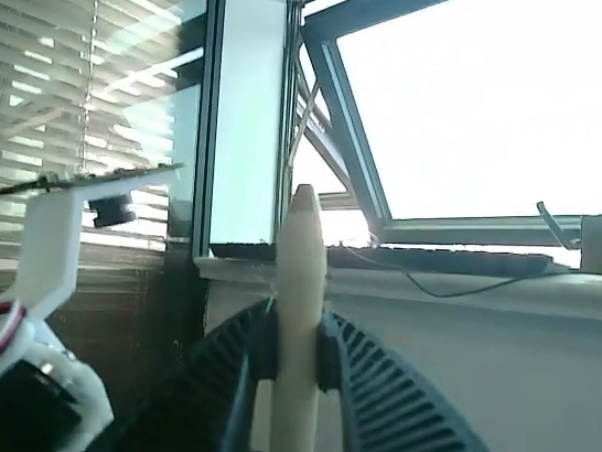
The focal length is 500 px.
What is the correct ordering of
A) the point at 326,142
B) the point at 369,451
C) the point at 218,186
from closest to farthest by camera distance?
the point at 369,451, the point at 218,186, the point at 326,142

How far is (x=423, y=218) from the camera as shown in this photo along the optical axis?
91.6cm

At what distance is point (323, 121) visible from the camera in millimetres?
1022

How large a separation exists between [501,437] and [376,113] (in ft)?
2.035

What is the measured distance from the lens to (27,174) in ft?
1.977

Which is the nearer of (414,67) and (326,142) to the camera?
(414,67)

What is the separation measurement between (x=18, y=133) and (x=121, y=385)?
13.47 inches

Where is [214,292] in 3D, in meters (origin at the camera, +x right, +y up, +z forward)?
(-0.121, -0.094, 0.706)

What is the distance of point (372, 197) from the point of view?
961 mm

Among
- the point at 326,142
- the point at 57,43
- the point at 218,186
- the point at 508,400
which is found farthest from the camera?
the point at 326,142

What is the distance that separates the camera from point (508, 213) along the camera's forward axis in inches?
31.63

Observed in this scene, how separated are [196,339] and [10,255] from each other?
0.258 m

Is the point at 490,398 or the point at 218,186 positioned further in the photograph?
the point at 218,186

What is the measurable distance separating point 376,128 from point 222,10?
34.0cm

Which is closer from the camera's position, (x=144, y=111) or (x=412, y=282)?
(x=412, y=282)

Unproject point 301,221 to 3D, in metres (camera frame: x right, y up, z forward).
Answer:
(0.000, 0.001, 0.119)

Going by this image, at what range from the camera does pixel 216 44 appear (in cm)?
75.7

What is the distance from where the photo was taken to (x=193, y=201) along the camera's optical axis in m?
0.726

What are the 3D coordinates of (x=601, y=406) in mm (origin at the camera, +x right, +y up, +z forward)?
(244, -146, 394)

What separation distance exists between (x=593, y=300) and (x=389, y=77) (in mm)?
606

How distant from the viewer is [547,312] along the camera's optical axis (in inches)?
15.04

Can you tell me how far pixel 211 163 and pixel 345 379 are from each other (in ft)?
2.161

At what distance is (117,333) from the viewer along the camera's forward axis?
67.5 centimetres
